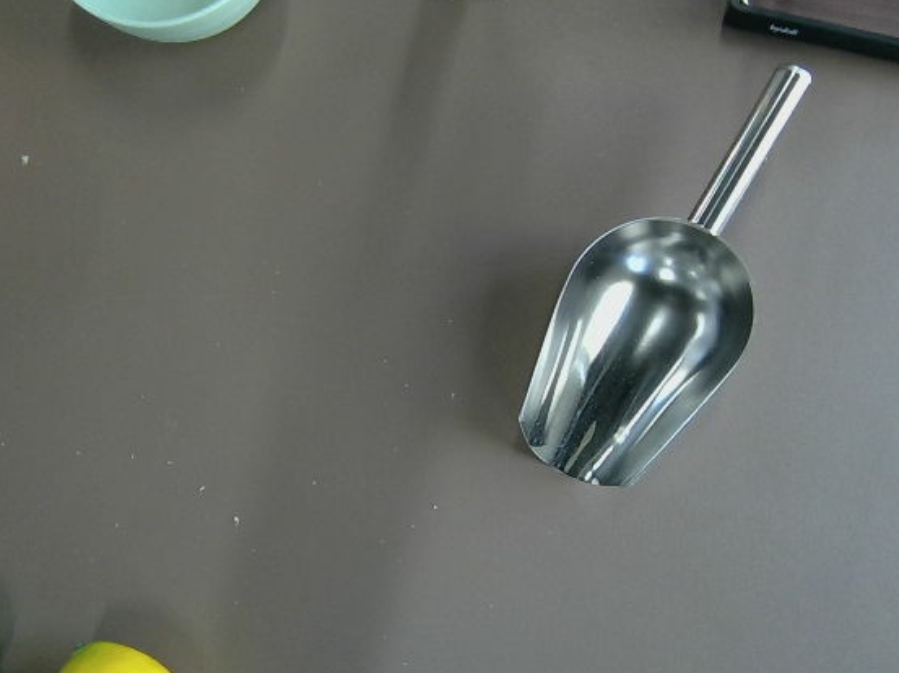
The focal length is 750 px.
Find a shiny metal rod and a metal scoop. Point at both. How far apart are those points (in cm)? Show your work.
Shiny metal rod: pixel (787, 85), depth: about 38.2 cm
Metal scoop: pixel (651, 325), depth: about 40.8 cm
Difference in the image plane: about 13.7 cm
Depth difference = 40.8 - 38.2 = 2.6 cm
Total distance = sqrt(difference in the image plane^2 + depth difference^2) = sqrt(13.7^2 + 2.6^2) = 13.9 cm
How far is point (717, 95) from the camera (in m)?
0.442
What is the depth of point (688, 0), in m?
0.449
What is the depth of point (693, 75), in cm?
44.4
